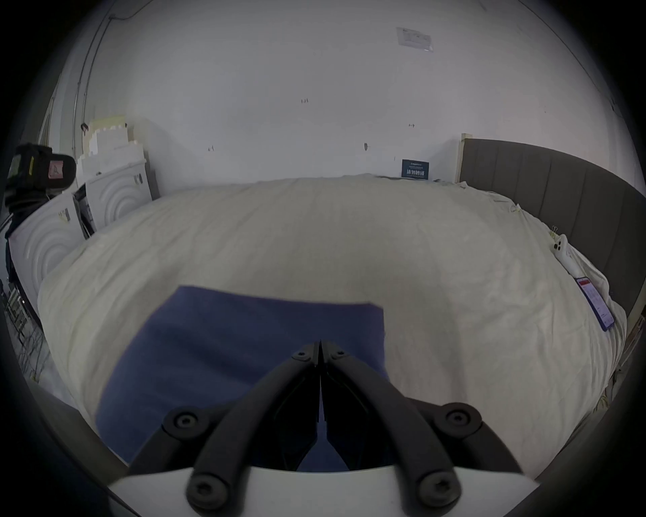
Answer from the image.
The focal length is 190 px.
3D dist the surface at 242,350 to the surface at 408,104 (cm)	128.2
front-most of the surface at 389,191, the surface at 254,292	surface at 254,292
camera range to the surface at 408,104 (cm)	78.7
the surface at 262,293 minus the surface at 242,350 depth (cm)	7.1
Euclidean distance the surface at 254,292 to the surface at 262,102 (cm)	116.5
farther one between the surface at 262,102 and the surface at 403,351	surface at 262,102
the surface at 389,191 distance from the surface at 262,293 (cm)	55.6
